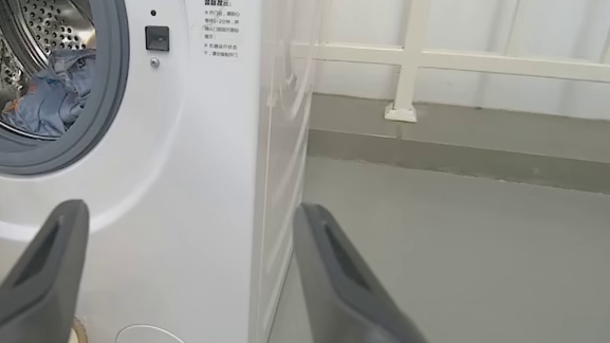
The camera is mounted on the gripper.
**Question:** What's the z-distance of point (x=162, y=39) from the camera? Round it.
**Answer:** 43 cm

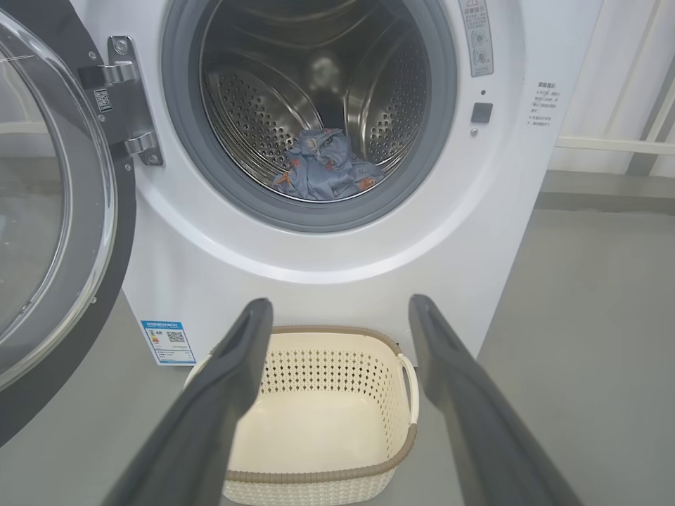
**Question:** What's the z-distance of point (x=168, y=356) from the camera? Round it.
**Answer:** 62 cm

